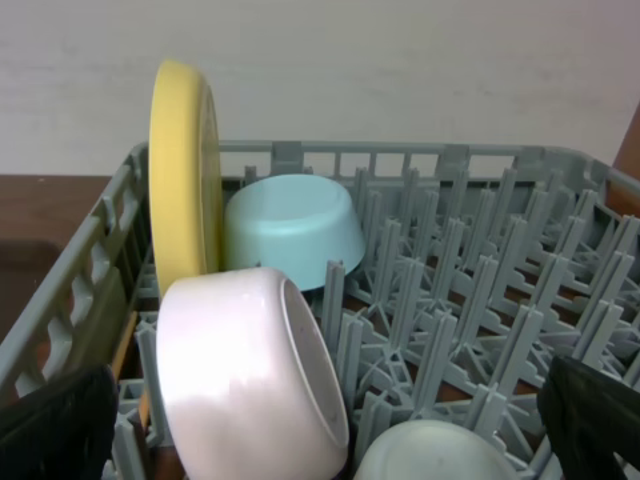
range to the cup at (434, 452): 14.9 cm
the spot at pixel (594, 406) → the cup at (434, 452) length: 8.6 cm
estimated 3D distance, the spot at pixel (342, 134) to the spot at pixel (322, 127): 3.0 cm
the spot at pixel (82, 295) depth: 27.0 cm
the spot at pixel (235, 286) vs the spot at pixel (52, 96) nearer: the spot at pixel (235, 286)
